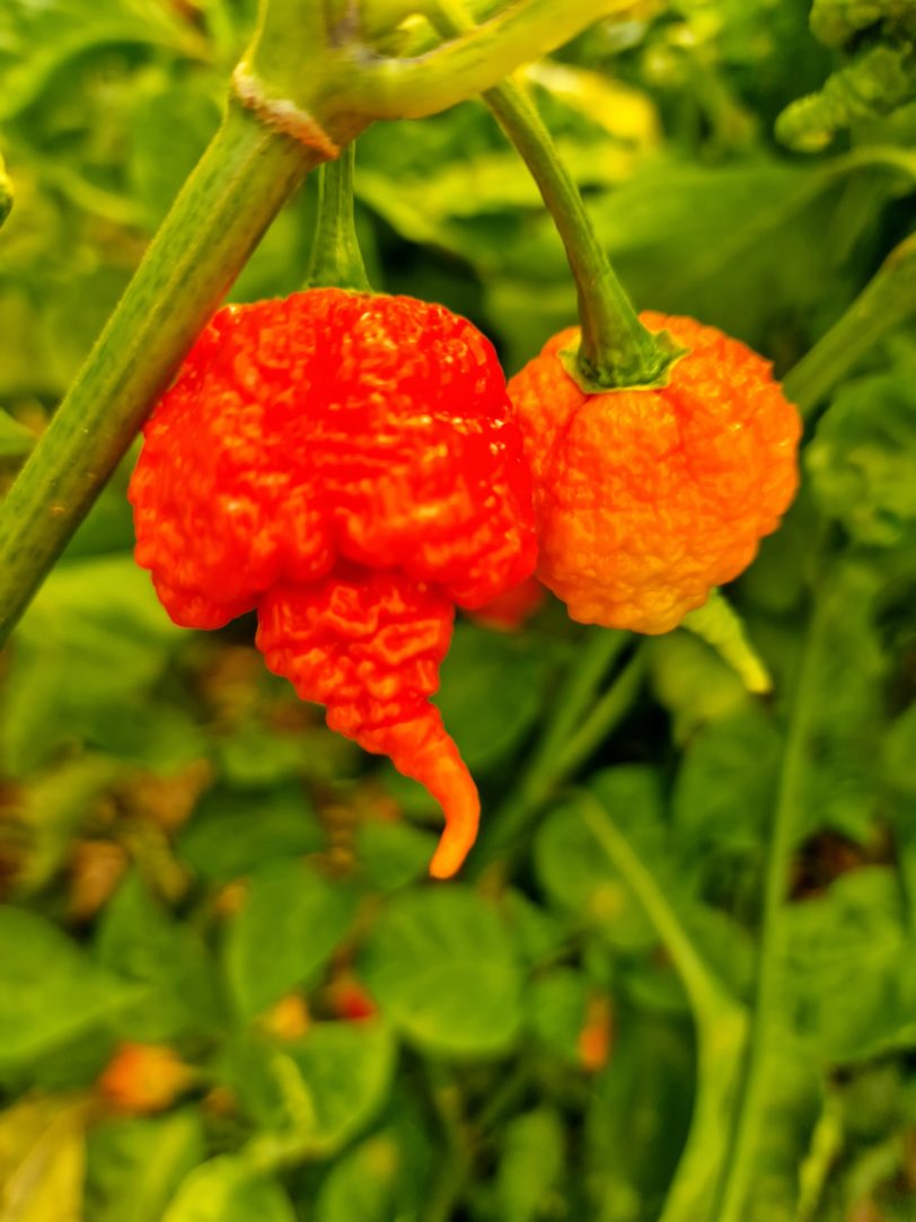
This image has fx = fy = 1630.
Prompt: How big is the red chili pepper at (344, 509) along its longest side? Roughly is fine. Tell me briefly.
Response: Around 6 centimetres long.

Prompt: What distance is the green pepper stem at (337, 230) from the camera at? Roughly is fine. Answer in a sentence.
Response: Its depth is about 17 centimetres.

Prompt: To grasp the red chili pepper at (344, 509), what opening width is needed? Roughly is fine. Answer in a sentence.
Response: It measures about 4 centimetres.

